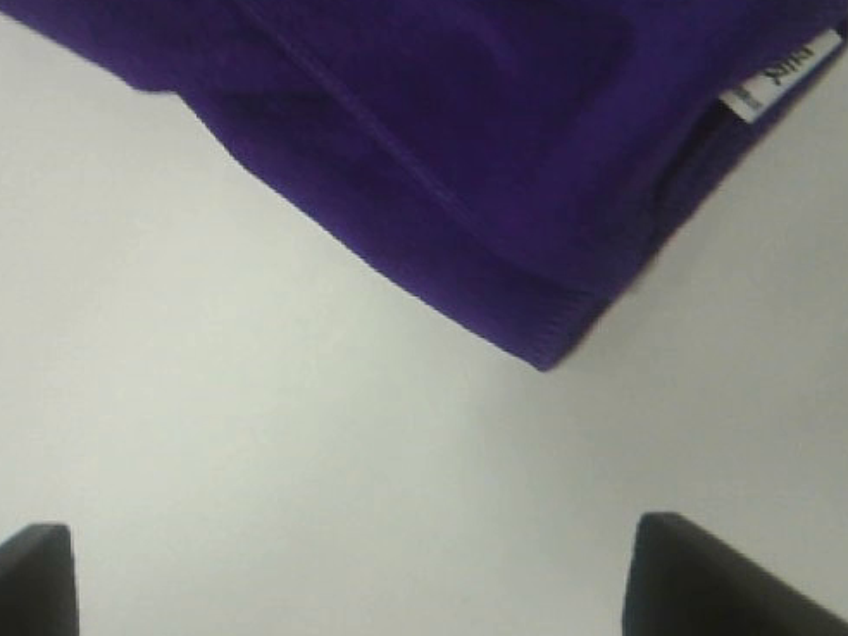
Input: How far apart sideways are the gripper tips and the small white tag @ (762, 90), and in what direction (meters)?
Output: It comes to 0.098 m right.
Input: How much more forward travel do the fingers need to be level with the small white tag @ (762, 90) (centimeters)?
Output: That'd be 10.6 cm.
